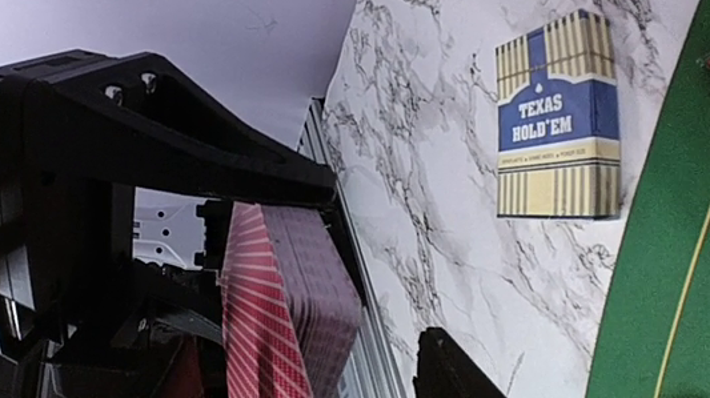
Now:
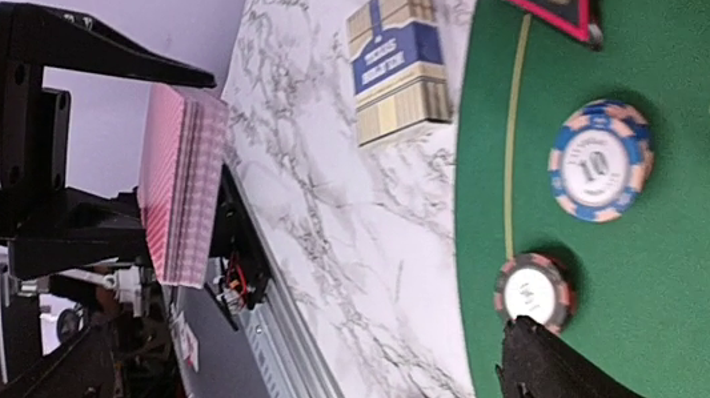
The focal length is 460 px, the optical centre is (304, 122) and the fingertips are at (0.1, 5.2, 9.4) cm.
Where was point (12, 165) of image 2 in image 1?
[49, 283]
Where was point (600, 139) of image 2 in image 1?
out of view
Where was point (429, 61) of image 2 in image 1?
[605, 137]
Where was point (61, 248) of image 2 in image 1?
[118, 380]
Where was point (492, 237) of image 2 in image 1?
[639, 373]
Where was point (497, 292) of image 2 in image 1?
out of view
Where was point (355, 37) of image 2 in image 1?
[505, 76]
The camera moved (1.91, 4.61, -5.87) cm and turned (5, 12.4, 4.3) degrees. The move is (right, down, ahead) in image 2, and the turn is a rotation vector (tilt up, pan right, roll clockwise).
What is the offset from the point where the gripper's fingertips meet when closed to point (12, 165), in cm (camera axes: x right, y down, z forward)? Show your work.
Same point in image 1: (49, 283)
Lens distortion: too large to triangulate
Depth by eye ≈ 15.3 cm
Right of the camera ≈ -11.3 cm
Down from the camera ≈ 1.7 cm
From the fingertips = (right, down, depth) - fingertips = (-11.3, 1.7, 15.3) - (0.1, 5.2, 9.4) = (-11.4, -3.5, 5.9) cm
Between the fingers? no
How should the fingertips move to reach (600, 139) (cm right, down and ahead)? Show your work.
Same point in image 1: out of view, so can't triangulate
Depth by eye ≈ 14.3 cm
Right of the camera ≈ 10.7 cm
Down from the camera ≈ 0.6 cm
From the fingertips = (right, down, depth) - fingertips = (10.7, 0.6, 14.3) - (0.1, 5.2, 9.4) = (10.6, -4.6, 4.9) cm
Between the fingers? no
